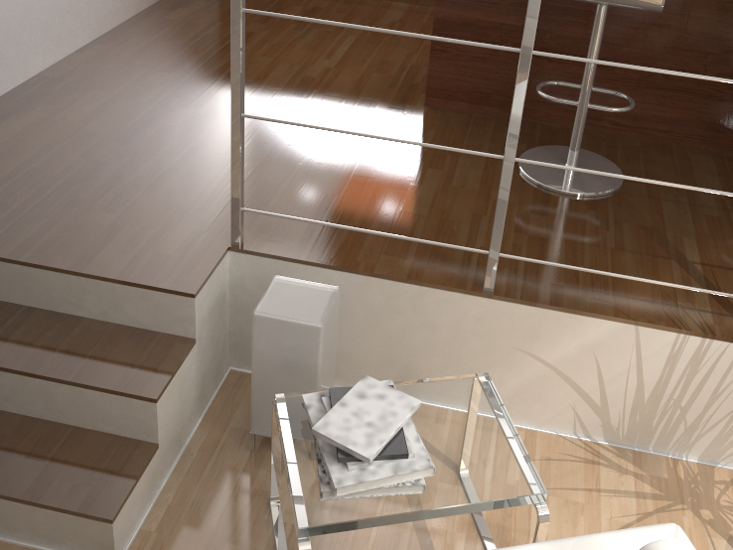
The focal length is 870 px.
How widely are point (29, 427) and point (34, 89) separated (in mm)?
1603

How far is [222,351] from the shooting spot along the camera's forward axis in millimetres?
2754

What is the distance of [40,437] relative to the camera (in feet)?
7.71

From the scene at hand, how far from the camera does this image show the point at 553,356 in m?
2.55

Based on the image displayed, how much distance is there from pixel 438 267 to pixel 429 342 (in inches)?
8.8

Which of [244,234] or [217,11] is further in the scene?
[217,11]

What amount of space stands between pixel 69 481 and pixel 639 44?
2.46 m

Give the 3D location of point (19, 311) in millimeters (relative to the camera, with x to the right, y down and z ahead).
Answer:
(-975, 96, 2528)

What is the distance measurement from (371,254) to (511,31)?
127 cm

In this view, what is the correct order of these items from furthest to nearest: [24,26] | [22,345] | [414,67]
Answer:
1. [414,67]
2. [24,26]
3. [22,345]

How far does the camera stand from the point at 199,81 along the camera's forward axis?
3.62 meters

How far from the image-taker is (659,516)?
96.6 inches

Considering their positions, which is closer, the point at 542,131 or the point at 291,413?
the point at 291,413

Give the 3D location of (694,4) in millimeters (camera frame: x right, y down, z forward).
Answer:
(1230, -1007, 3112)

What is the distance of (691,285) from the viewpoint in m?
2.59

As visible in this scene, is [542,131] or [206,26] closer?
[542,131]

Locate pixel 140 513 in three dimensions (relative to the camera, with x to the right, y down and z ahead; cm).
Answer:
(-57, 60, 233)

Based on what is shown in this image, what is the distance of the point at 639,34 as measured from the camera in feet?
10.6

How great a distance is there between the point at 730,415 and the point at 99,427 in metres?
1.74

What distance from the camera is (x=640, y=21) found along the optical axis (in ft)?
10.5

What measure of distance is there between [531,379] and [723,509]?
2.05 feet

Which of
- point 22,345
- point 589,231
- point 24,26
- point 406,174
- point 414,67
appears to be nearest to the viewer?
point 22,345

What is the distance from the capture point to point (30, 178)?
112 inches
